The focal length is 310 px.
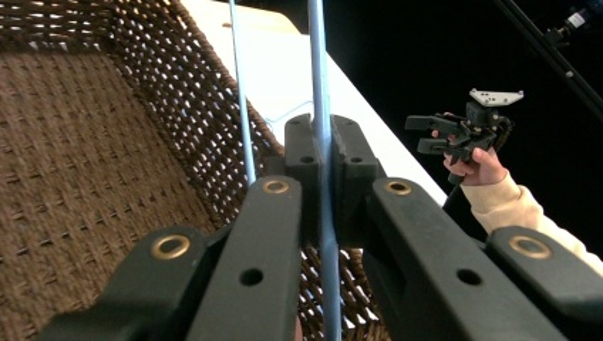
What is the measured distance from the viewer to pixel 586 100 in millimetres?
973

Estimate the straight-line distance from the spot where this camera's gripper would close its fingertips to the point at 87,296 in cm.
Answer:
19.9

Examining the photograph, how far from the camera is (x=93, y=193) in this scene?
24.4cm

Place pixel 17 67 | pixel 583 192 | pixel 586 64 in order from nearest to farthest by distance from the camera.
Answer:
pixel 17 67, pixel 586 64, pixel 583 192

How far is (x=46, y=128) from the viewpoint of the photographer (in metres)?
0.25

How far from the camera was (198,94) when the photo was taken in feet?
0.87

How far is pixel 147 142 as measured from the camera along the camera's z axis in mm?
298

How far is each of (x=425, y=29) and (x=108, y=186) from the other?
1279 mm

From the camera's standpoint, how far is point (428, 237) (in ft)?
0.20

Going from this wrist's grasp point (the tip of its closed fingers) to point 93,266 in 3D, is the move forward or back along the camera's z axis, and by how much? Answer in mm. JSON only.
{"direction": "forward", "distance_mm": 109}

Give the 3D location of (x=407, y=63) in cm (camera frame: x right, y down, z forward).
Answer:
(43.5, -44.2, 126.4)

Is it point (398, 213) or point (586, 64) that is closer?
point (398, 213)

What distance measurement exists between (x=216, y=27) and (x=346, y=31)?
3.340ft

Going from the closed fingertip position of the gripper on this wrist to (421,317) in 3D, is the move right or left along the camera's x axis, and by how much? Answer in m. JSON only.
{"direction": "right", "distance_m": 0.018}

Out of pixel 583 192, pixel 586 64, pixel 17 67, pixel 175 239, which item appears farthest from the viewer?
pixel 583 192

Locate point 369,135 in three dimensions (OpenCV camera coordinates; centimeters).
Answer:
(13.8, -7.2, 63.2)

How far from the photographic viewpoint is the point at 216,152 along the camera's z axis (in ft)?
0.89

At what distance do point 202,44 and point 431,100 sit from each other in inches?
46.52

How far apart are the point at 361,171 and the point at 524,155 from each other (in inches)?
52.42

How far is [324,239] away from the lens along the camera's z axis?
0.10m

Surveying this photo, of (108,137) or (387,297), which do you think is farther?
(108,137)

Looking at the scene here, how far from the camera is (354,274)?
21.8 cm

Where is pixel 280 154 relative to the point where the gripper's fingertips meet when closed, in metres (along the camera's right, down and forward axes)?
(-0.020, -0.008, 0.121)

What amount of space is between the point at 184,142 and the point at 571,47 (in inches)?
49.96

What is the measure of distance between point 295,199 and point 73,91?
30.3 cm

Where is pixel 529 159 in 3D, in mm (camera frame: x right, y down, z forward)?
(846, -40, 1135)
